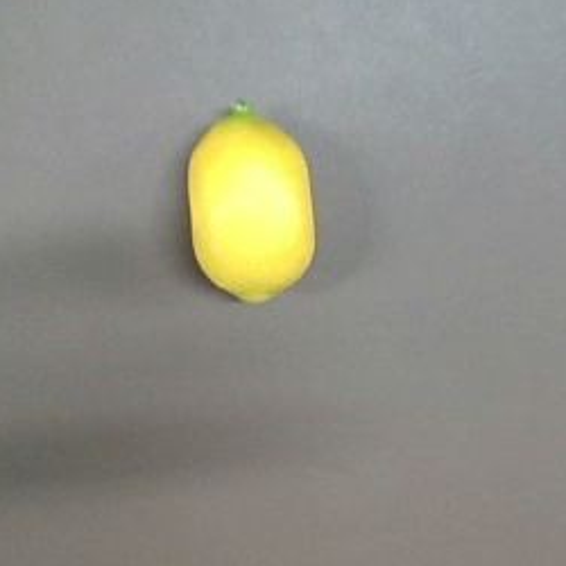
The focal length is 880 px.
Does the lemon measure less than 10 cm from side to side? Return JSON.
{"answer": true}
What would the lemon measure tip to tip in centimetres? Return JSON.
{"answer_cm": 9.5}
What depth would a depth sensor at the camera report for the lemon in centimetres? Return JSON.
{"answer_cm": 38.9}
